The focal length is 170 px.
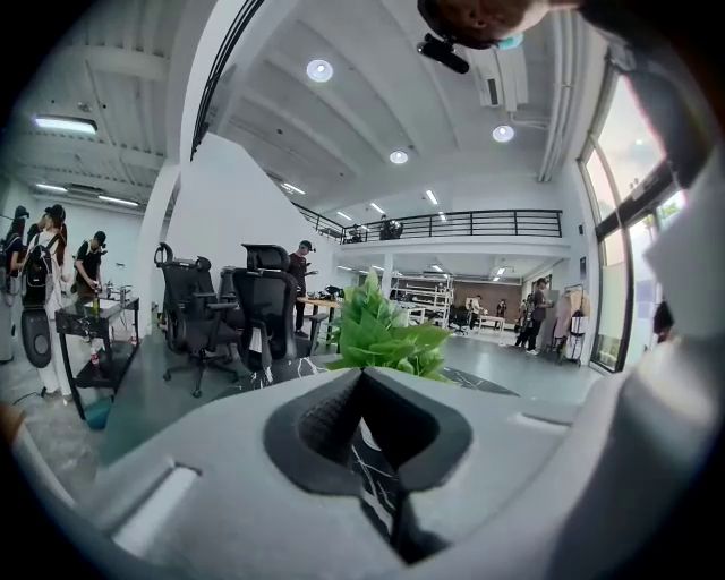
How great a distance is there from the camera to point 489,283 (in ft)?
21.050

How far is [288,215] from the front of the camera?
11.984 ft

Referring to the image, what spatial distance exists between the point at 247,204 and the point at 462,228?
5815 millimetres

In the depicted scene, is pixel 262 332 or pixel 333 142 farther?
pixel 333 142

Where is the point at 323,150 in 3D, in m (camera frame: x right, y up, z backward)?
(-1.438, 5.065, -5.174)

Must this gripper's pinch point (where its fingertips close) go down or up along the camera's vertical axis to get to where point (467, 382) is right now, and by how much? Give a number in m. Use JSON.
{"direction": "down", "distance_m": 0.257}

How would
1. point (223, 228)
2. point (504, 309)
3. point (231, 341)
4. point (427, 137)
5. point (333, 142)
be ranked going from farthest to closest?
point (504, 309)
point (333, 142)
point (427, 137)
point (223, 228)
point (231, 341)

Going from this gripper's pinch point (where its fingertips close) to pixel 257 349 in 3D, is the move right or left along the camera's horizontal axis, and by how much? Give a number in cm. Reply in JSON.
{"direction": "left", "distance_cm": 70.4}

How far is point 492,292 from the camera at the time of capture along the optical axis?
6.309 meters

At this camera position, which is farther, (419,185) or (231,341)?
(419,185)

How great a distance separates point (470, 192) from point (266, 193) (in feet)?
19.975

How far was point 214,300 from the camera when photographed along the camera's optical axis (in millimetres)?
1570

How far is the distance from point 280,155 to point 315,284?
5.422 m

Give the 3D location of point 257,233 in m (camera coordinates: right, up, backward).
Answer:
(-2.131, 1.105, -3.071)

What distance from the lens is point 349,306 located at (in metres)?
0.302

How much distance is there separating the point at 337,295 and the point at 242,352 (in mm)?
1671

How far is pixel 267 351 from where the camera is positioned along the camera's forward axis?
3.298 feet

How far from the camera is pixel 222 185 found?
236.9cm

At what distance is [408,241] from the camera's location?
5.355m

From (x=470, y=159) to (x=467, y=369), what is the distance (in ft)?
20.068

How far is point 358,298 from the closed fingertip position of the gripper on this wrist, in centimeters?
19.7

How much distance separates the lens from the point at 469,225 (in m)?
4.695

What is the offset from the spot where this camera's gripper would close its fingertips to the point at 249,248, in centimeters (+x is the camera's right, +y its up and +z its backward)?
(-68.9, 29.2, -79.9)

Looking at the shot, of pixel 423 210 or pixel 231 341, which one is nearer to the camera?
pixel 231 341

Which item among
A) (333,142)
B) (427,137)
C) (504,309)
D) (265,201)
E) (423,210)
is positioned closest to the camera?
(265,201)

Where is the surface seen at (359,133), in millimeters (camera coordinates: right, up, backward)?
(-99, 5037, -4412)

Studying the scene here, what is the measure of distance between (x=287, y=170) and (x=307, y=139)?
1941mm
